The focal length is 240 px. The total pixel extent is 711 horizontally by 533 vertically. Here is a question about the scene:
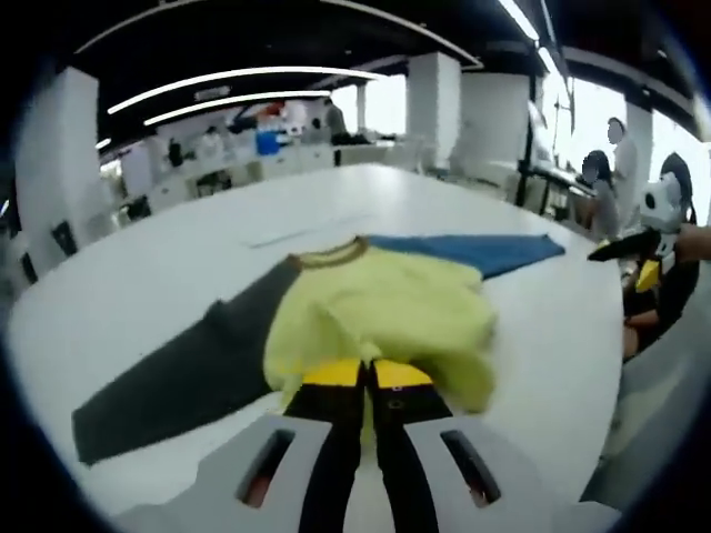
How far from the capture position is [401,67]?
3.877 meters

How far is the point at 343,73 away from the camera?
170.62 inches

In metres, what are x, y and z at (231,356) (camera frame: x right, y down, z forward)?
(-0.139, 0.098, 0.205)

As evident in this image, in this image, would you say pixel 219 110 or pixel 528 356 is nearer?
pixel 528 356

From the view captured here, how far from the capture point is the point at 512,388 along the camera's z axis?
0.572 feet

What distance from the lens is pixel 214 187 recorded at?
3844mm

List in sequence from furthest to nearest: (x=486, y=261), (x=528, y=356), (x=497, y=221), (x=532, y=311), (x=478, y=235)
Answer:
(x=497, y=221)
(x=478, y=235)
(x=486, y=261)
(x=532, y=311)
(x=528, y=356)

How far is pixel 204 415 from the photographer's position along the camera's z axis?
0.143m

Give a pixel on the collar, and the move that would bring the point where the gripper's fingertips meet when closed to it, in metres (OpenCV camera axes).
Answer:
[331, 254], offset (-0.050, -0.064, 0.252)

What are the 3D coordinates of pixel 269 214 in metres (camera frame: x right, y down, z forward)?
(-0.241, -0.122, 0.558)

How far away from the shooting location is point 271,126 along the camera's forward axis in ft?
16.529

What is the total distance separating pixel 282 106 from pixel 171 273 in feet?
21.399

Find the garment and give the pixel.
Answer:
(383, 322)

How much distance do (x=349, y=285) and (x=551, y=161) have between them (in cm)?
107.8

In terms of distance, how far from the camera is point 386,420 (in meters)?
0.061

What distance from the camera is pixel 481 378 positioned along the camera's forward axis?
0.155 metres

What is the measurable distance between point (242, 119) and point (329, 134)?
8.595 ft

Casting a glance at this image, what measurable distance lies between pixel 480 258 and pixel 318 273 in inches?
10.59

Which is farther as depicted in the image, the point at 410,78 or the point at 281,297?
the point at 410,78
